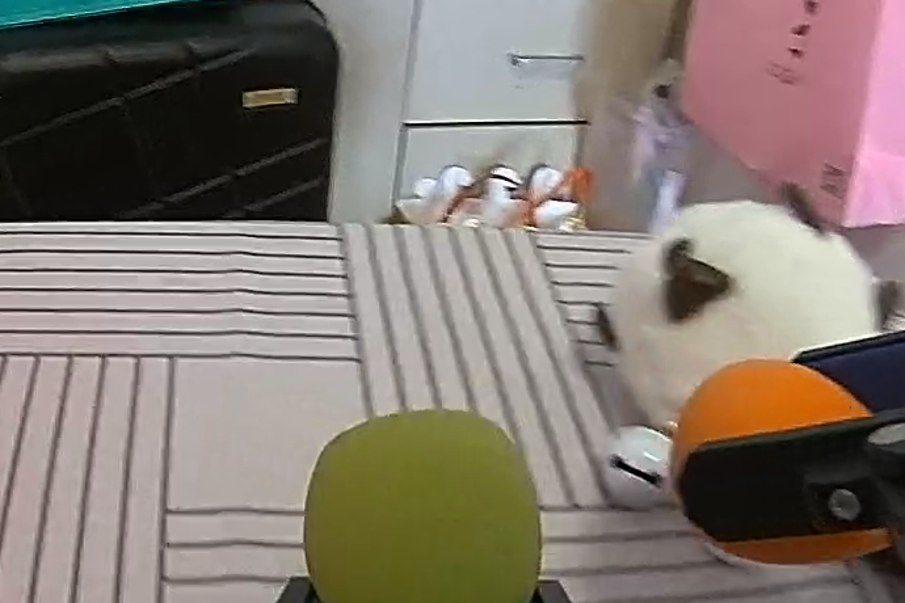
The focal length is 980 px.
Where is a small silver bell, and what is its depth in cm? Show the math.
Position in the image: (638, 467)
Endpoints: (636, 426), (636, 509)
Span in pixels = 509 − 426 = 83 px
Physical span ≈ 2.2 cm
Distance from the camera = focal length × physical span / span in pixels = 980 × 2.2 / 83 = 26.0 cm
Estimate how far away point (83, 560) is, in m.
0.214
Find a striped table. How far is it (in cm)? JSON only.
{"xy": [97, 460], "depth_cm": 23.7}
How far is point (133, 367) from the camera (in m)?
0.265
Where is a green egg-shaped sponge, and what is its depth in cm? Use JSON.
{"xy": [421, 565], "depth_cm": 14.0}
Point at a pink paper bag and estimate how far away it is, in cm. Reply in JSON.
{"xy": [812, 54], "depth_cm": 77.9}
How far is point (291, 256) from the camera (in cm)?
31.7
